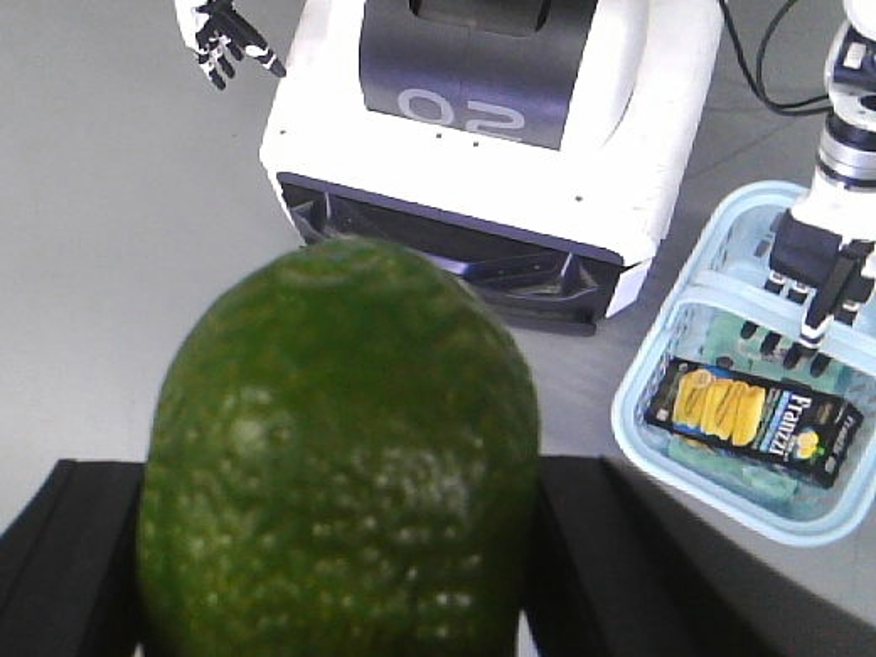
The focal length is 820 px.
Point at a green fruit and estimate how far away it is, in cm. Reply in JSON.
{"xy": [337, 477], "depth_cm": 8.8}
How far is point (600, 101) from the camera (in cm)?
75.1
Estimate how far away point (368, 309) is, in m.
0.09
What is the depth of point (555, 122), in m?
0.78
